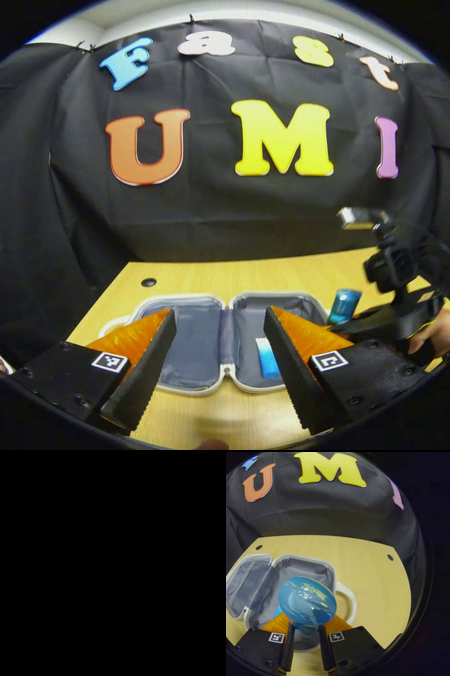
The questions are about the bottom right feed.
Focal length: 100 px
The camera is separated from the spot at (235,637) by 0.11 meters.
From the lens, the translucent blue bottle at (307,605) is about 0.07 meters away.
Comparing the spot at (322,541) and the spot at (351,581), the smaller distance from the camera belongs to the spot at (351,581).
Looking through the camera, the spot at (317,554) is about 0.47 meters away.
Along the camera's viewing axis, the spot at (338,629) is 0.09 meters out.
